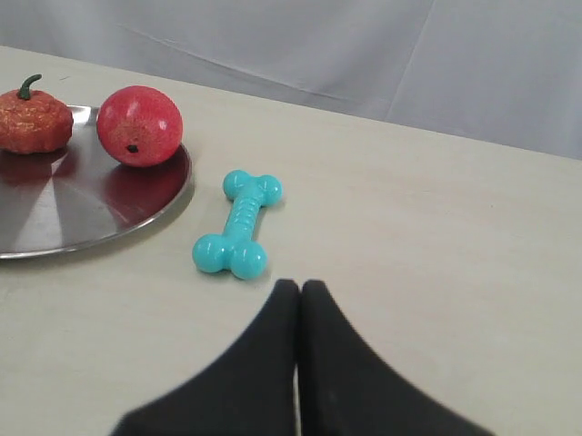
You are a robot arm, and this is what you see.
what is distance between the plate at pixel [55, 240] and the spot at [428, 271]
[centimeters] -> 31.9 centimeters
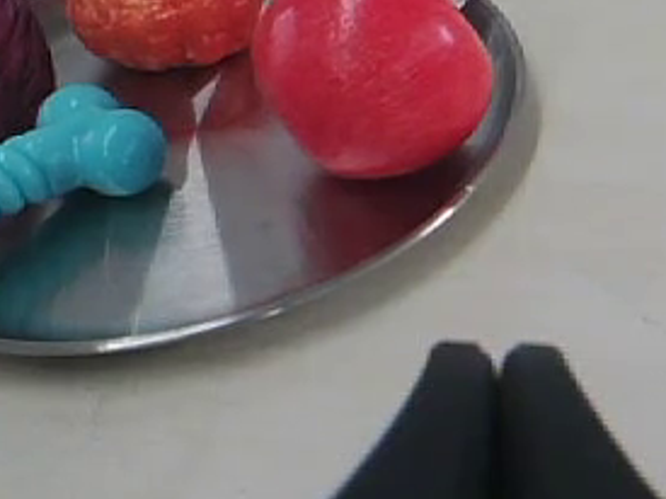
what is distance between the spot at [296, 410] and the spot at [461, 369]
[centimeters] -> 24.6 centimeters
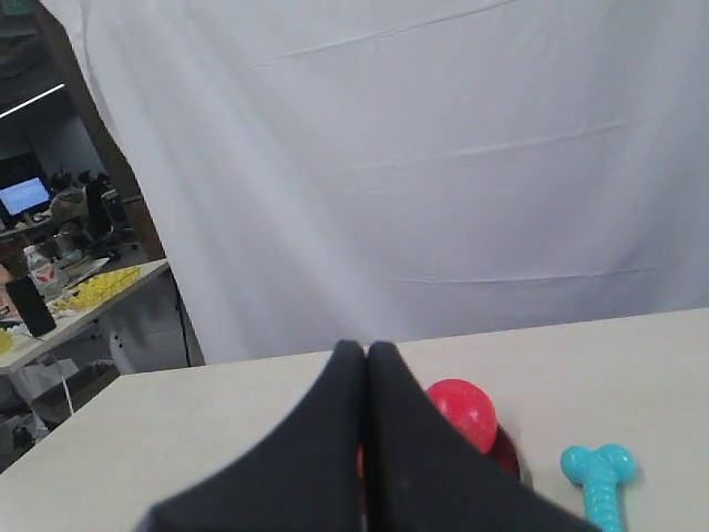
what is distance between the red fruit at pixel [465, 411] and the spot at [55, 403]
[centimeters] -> 201.9 centimeters
